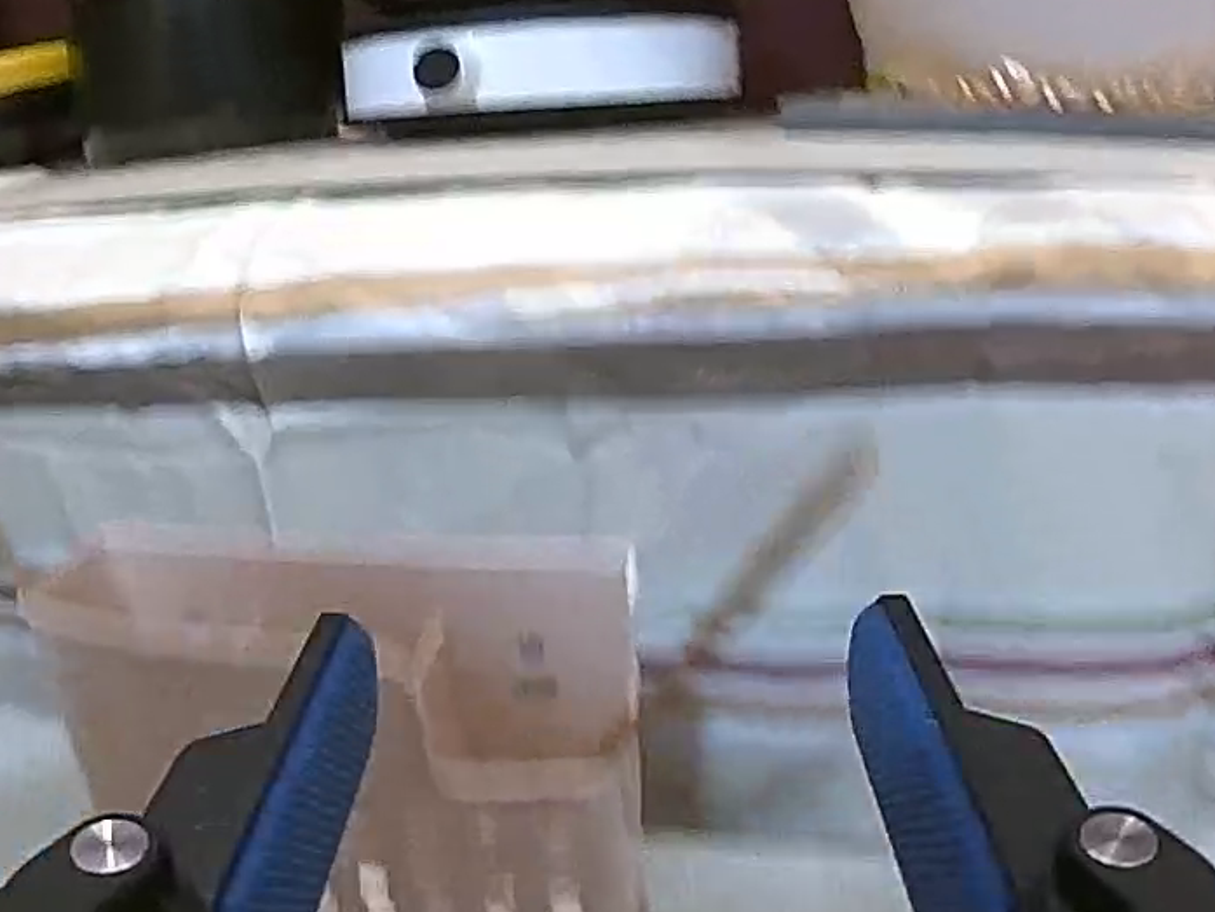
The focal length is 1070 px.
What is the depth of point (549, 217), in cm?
48.8
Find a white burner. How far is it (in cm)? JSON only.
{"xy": [508, 61], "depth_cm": 55.8}
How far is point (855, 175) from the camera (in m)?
0.471
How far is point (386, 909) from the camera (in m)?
0.292
